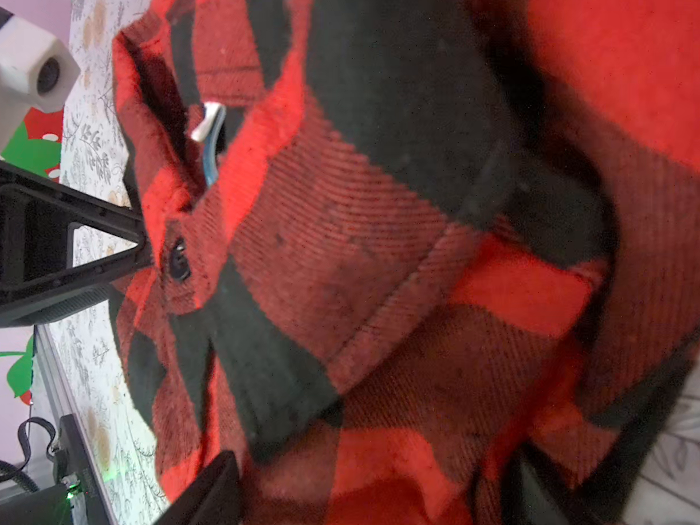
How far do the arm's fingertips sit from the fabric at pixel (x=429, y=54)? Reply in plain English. Around 8.7 cm to the fabric at pixel (x=429, y=54).
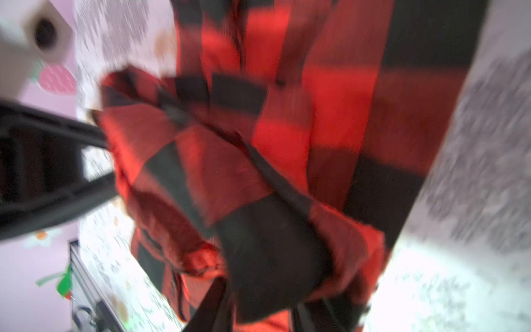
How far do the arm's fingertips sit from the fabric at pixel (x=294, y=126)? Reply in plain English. Around 7.7 cm to the fabric.
